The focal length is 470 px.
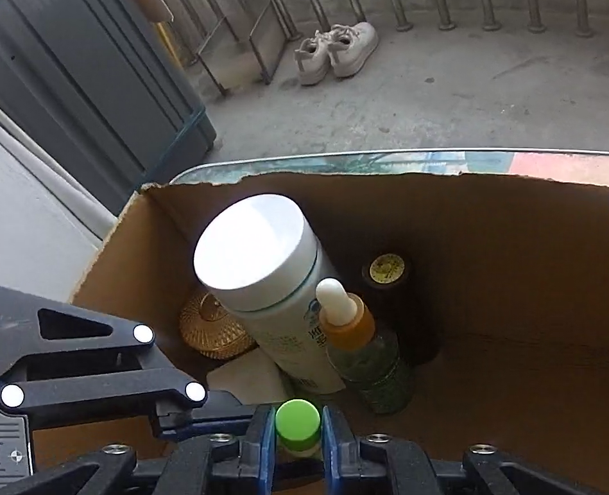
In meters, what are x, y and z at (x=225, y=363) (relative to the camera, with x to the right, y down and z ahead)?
(-0.045, 0.066, 0.265)

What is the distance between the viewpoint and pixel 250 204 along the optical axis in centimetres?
20.1

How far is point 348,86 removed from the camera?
1.290 m

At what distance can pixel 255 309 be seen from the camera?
185 mm

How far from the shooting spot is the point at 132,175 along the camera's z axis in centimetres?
107.9

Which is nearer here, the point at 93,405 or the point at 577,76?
the point at 93,405

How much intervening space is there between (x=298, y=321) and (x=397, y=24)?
56.53 inches

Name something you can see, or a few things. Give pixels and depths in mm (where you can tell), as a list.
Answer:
- small green-capped bottle (298, 422)
- tall white-lidded jar (261, 262): 178 mm
- dropper bottle (364, 353): 187 mm
- yellow label (387, 271): 189 mm
- golden woven lid (216, 323)

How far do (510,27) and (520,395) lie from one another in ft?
4.360

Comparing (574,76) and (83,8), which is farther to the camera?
(574,76)

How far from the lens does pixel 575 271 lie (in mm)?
171

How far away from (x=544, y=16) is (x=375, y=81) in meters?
0.553

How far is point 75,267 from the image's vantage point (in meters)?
0.916

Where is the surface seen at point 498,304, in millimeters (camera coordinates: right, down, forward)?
(90, 25, 208)

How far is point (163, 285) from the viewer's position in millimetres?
257

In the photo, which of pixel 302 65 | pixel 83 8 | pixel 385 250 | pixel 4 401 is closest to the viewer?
pixel 4 401

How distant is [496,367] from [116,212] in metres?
1.000

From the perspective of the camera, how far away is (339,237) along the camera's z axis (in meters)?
0.214
